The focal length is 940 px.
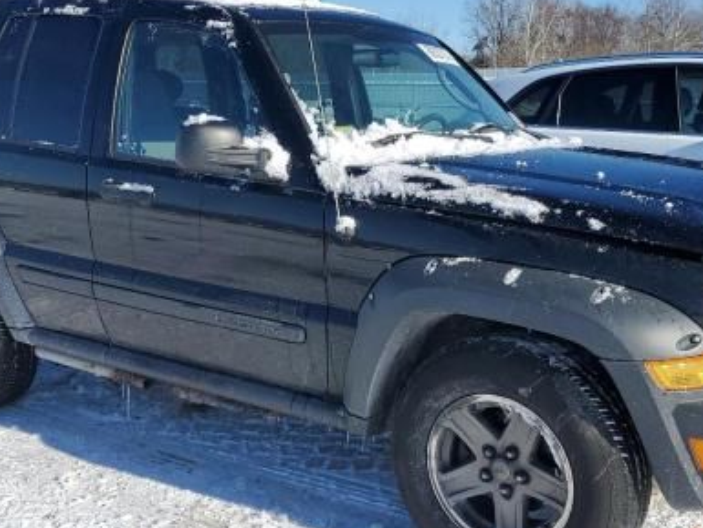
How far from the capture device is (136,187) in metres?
3.79

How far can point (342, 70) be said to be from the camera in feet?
12.7

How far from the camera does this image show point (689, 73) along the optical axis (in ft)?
21.4

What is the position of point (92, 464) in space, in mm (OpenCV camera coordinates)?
(-1127, 875, 4096)

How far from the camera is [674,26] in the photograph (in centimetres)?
2753

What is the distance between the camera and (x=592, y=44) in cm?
3094

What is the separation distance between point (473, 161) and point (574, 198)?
22.8 inches

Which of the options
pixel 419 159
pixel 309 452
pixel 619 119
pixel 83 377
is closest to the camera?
pixel 419 159

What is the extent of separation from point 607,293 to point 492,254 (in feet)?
1.28

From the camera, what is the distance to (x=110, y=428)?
4517 millimetres

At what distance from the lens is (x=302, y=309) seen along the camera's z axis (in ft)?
11.1

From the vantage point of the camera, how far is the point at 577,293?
2772 mm

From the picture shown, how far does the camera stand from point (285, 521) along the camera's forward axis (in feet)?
11.7

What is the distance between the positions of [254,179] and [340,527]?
1.34 m

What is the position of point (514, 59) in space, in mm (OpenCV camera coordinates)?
(4149, -5211, 23899)

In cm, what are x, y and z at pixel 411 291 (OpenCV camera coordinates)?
(20, 9, 305)

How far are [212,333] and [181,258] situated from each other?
32 cm

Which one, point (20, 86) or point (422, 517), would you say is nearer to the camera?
point (422, 517)

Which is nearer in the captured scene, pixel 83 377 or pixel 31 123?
pixel 31 123

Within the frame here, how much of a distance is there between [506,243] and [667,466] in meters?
0.83

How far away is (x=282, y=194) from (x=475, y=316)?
87 cm

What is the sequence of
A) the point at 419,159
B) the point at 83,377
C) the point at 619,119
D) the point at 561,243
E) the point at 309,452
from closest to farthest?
1. the point at 561,243
2. the point at 419,159
3. the point at 309,452
4. the point at 83,377
5. the point at 619,119
